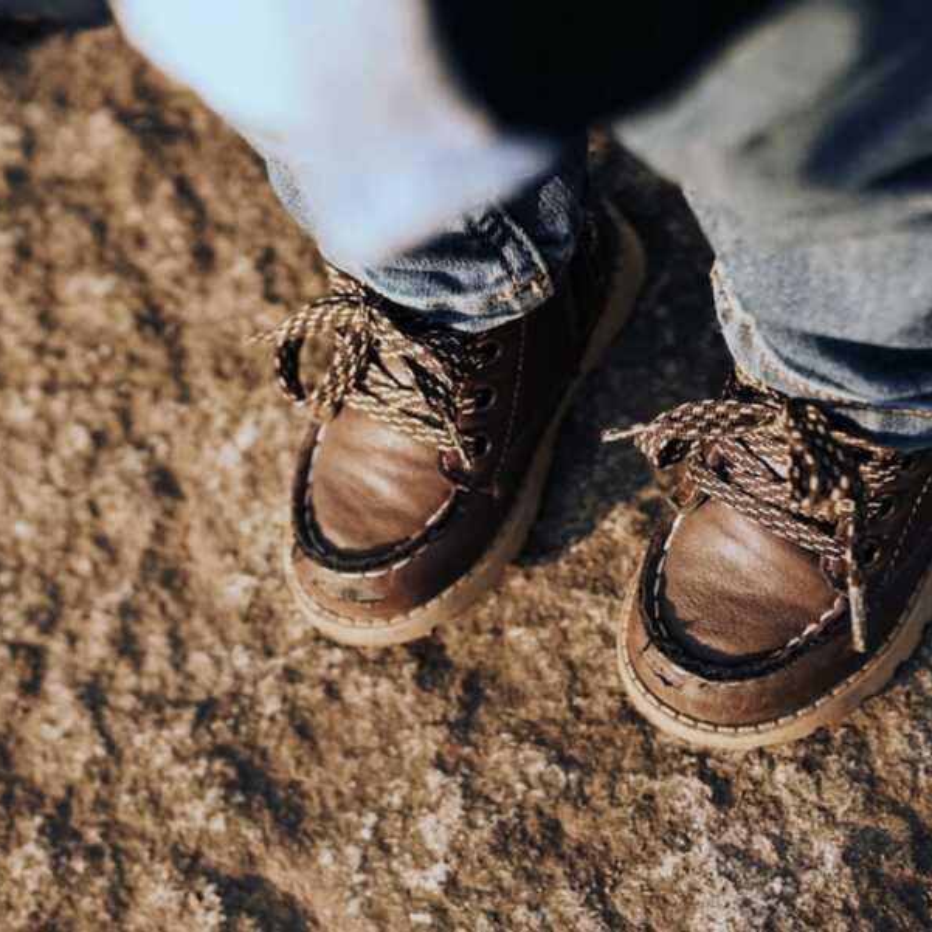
depth order the surface at (448, 279) vs the surface at (870, 256) - farther = surface at (448, 279)
the boot rubber sole at (521, 504) distance to camera (inches) = 23.5
the rolled denim cuff at (914, 372) depth value (inches) = 18.7
the brown leather boot at (434, 442) depth (from camera) (inches) = 22.5
